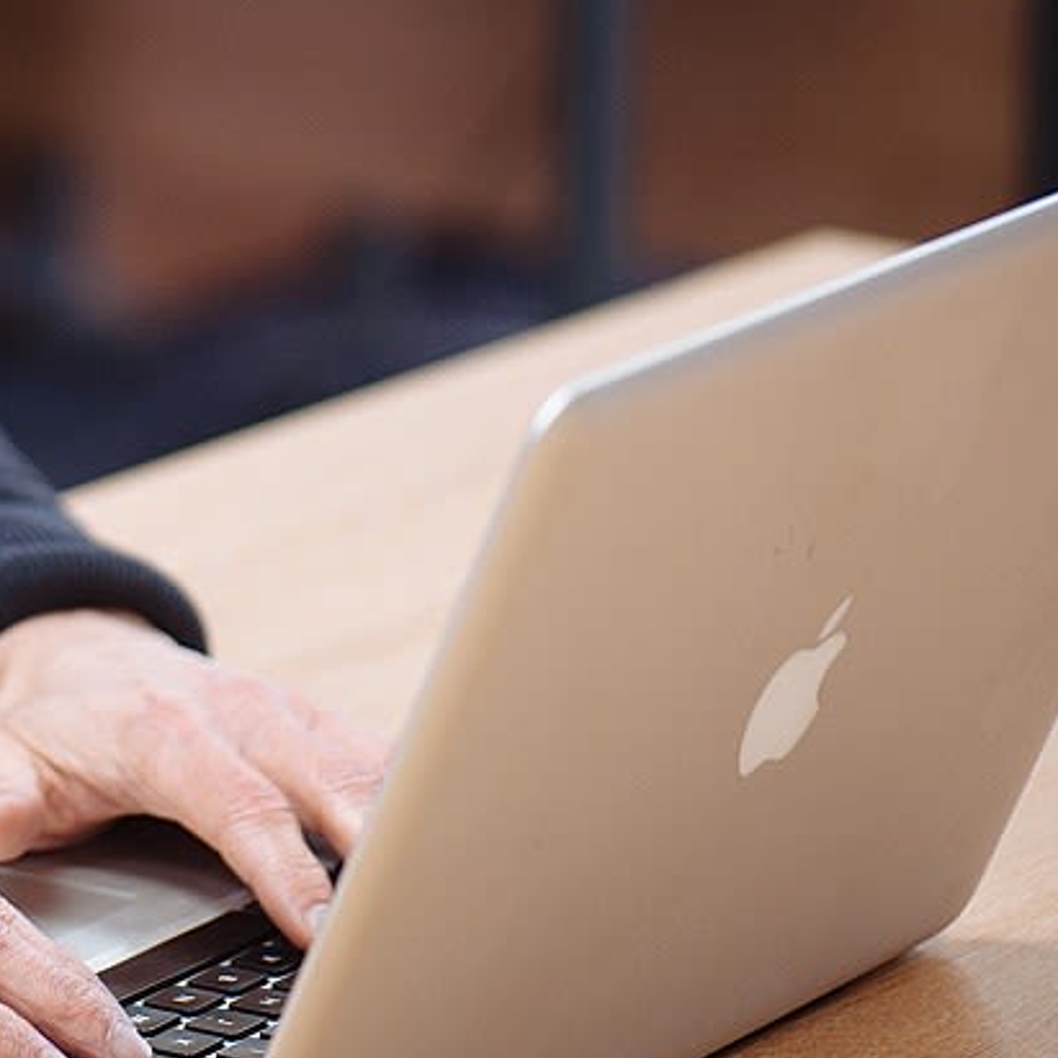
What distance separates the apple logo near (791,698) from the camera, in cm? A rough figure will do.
147
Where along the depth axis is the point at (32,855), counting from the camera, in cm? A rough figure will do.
174
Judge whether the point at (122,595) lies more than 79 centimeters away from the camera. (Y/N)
Y
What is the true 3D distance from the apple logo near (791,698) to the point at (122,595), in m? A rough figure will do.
0.42
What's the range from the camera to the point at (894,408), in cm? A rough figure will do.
141
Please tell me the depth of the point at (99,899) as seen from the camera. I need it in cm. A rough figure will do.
169
